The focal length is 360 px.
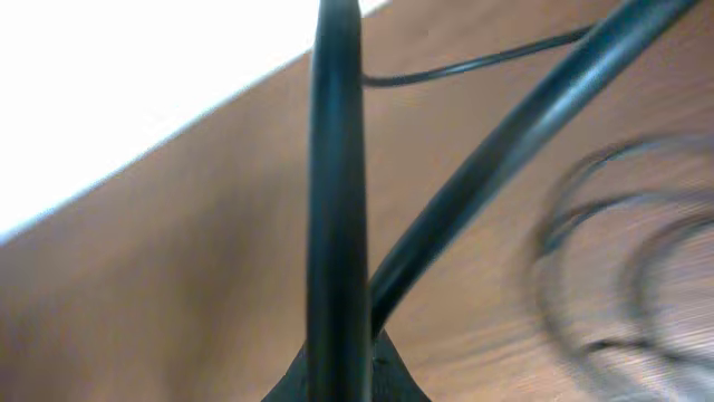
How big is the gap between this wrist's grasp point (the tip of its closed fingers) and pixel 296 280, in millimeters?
328

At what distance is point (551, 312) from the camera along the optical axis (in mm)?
310

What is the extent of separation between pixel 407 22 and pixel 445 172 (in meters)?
0.198

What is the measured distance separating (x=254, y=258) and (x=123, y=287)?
0.751ft

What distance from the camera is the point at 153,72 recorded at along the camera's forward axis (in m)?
0.442

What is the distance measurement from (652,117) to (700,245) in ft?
0.371

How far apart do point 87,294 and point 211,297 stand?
0.789 feet

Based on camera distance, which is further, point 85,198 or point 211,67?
point 85,198

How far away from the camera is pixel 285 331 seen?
0.401 metres

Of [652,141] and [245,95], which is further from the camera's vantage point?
[245,95]

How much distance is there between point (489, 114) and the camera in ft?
1.220

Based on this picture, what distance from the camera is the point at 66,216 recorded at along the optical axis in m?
0.607

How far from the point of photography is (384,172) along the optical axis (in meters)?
0.401

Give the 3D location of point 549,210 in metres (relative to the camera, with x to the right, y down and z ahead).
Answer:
(0.179, 0.010, 0.329)

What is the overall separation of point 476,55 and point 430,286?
9.93 inches

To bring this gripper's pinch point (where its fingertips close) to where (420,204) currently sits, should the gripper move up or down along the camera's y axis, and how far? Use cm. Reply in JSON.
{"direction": "up", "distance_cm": 2.9}

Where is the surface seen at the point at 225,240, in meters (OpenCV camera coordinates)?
(-0.164, 0.053, 0.463)

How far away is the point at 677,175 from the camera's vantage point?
0.979 feet

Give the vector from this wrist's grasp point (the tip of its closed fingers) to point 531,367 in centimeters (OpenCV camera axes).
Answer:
(15.1, 10.8, 21.0)

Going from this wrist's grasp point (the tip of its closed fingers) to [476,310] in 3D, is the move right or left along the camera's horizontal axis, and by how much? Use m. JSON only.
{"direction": "right", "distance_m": 0.113}

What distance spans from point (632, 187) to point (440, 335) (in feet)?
0.698

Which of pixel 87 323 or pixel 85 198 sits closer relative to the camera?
pixel 87 323

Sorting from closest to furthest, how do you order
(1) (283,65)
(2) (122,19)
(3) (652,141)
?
(3) (652,141)
(2) (122,19)
(1) (283,65)

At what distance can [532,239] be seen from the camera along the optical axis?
1.078ft

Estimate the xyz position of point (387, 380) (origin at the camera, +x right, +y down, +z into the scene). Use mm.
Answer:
(6, 30, 60)

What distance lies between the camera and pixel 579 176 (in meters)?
0.326

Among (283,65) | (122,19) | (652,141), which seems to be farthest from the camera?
(283,65)
